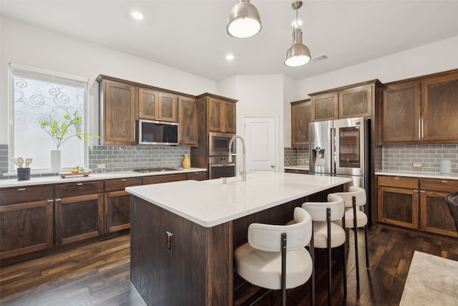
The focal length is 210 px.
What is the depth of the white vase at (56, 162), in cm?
301.6
